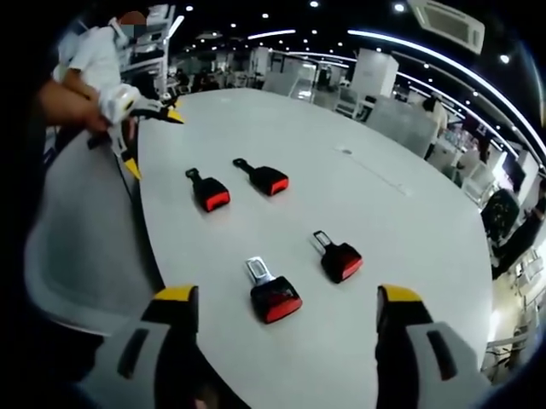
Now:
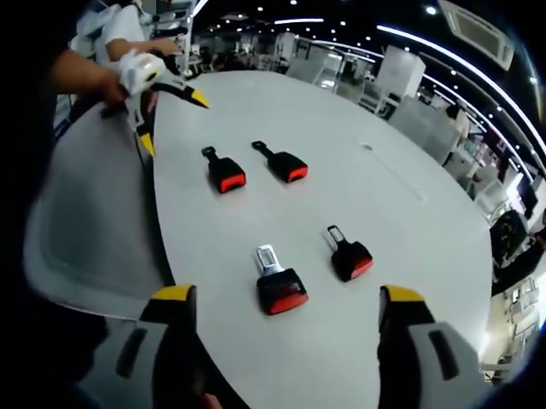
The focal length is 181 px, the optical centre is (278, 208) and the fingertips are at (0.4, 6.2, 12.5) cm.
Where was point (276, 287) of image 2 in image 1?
[269, 295]
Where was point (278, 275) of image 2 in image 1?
[270, 284]
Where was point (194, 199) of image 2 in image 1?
[182, 220]
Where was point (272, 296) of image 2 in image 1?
[266, 304]
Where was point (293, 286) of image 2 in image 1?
[285, 293]
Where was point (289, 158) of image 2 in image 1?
[270, 171]
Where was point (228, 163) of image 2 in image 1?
[211, 182]
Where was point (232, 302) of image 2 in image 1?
[228, 314]
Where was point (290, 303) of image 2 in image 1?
[285, 310]
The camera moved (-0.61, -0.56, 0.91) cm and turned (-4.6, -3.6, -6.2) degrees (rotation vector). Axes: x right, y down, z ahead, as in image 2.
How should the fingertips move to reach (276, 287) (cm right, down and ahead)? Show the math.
Same point in image 1: (269, 295)
Lens distortion: too large to triangulate
Depth by eye ≈ 18.7 cm
Right of the camera ≈ -0.2 cm
Down from the camera ≈ 8.7 cm
Offset = (right, down, depth) − fingertips = (-0.2, 8.7, 18.7) − (0.4, 6.2, 12.5) = (-0.6, 2.5, 6.2) cm
Would closing now pinch that exact spot? no
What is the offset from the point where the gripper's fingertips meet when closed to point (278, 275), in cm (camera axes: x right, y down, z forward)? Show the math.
Same point in image 1: (270, 284)
Lens distortion: small
Without the rotation = (270, 284) rotated by (4.6, 3.6, 6.2) degrees = (274, 267)
Parallax in y = 267 − 275 = -8 px, too small to triangulate
Depth by eye ≈ 19.9 cm
Right of the camera ≈ 0.0 cm
Down from the camera ≈ 7.7 cm
Offset = (right, down, depth) − fingertips = (0.0, 7.7, 19.9) − (0.4, 6.2, 12.5) = (-0.4, 1.5, 7.4) cm
Would closing now pinch that exact spot? no
